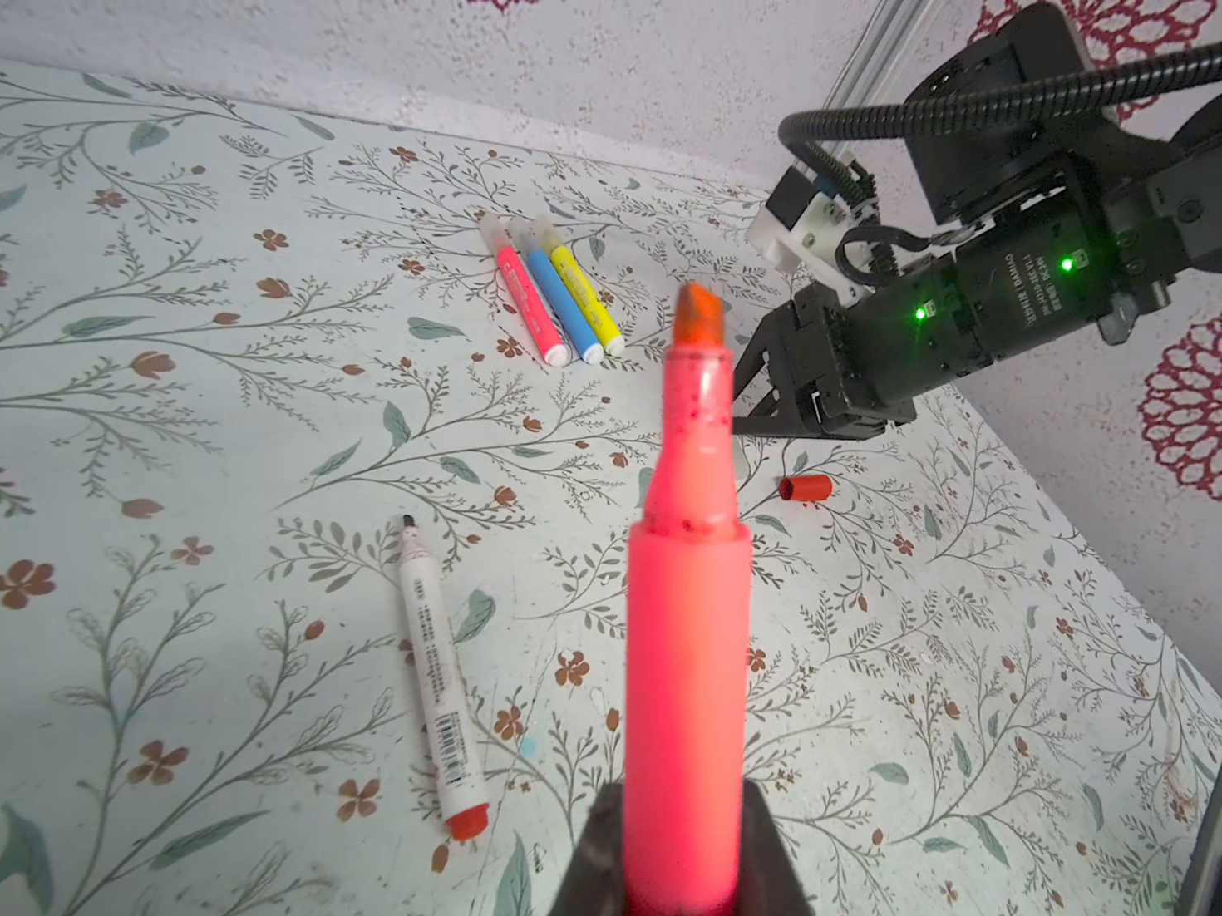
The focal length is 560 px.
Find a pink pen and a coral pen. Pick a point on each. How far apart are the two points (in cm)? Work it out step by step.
Pink pen: at (549, 341), depth ~ 36.3 cm
Coral pen: at (688, 538), depth ~ 6.3 cm
Difference in the image plane ~ 13.0 cm
Depth difference = 36.3 - 6.3 = 30.0 cm
Straight-line distance = sqrt(difference in the image plane**2 + depth difference**2) = sqrt(13.0**2 + 30.0**2) = 32.7 cm
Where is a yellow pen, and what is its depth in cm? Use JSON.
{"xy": [577, 282], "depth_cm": 41.0}
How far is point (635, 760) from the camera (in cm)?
6.6
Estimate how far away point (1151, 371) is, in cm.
53.9
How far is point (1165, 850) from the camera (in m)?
0.369
